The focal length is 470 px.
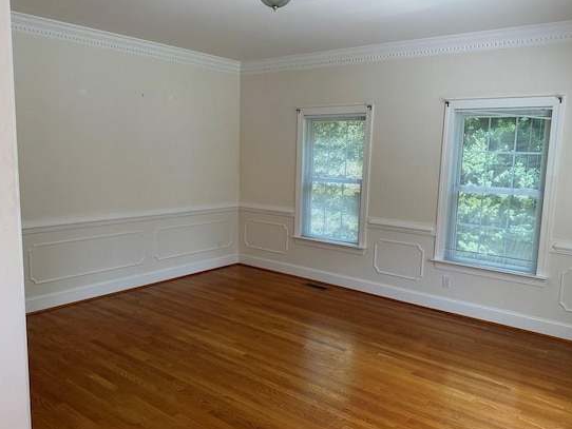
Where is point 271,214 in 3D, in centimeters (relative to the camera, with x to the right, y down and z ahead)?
(-17, 0, 562)

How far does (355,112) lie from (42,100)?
9.60 feet

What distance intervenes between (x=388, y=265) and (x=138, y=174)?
273 cm

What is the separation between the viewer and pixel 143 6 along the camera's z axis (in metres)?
3.42

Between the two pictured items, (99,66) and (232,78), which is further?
(232,78)

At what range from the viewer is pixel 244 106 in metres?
5.72

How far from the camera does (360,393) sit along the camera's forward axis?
289 centimetres

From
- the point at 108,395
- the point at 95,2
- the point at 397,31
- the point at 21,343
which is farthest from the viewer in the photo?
the point at 397,31

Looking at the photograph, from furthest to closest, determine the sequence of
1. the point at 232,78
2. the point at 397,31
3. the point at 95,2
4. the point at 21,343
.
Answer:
1. the point at 232,78
2. the point at 397,31
3. the point at 95,2
4. the point at 21,343

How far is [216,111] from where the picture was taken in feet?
18.0

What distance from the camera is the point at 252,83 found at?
5.60m

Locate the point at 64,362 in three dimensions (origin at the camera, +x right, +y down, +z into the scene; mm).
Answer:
(-1512, 1010, 3154)

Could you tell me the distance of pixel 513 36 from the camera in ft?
12.7

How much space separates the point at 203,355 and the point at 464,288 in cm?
247

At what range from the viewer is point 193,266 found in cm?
549

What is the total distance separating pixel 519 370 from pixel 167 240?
3593mm

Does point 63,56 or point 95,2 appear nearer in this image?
point 95,2

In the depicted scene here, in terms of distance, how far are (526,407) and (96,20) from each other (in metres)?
4.23

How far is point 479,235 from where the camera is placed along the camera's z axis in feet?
13.9

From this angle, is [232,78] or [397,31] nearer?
[397,31]

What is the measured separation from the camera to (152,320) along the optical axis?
3983 millimetres

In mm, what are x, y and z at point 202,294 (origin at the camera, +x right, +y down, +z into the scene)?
(-856, 818, 4730)

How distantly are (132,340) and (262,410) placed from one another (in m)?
1.38
